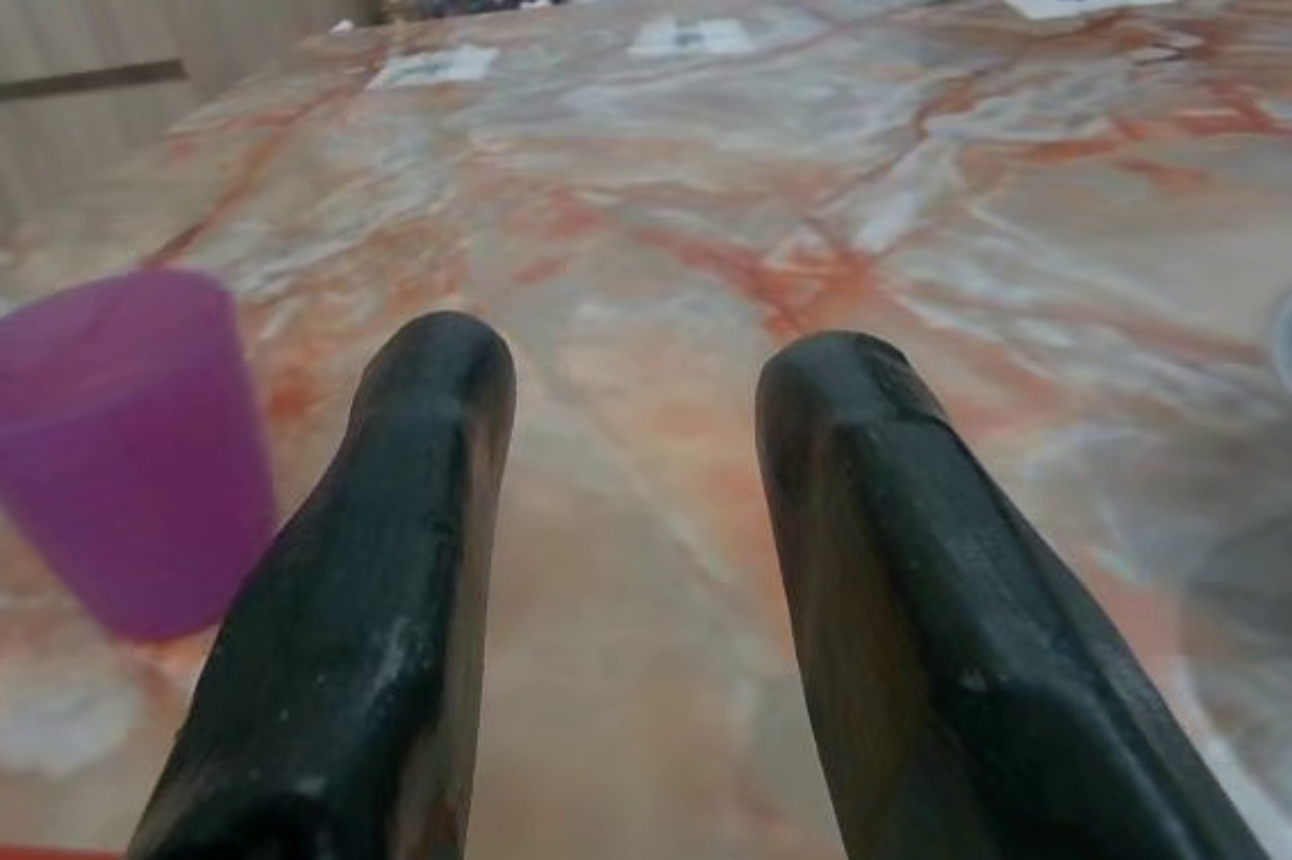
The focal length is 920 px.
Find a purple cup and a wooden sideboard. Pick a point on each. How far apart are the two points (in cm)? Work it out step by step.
Purple cup: at (103, 442), depth: about 20.6 cm
Wooden sideboard: at (62, 7), depth: about 98.6 cm
Difference in the image plane: about 57.5 cm
Depth difference = 98.6 - 20.6 = 78.0 cm
Straight-line distance = sqrt(difference in the image plane^2 + depth difference^2) = sqrt(57.5^2 + 78.0^2) = 96.9 cm
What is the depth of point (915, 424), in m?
0.079
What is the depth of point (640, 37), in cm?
76.6
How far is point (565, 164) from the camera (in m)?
0.524
